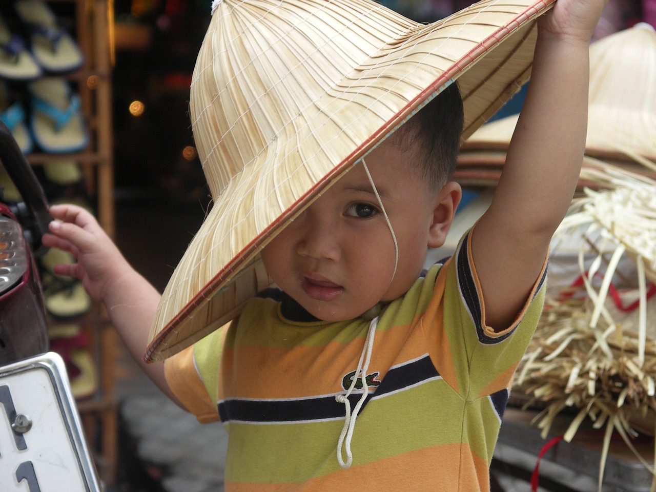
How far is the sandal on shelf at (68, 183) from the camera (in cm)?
250.0
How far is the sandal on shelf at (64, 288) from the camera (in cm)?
253.9
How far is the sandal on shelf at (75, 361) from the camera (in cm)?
261.9
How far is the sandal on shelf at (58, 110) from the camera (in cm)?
245.7
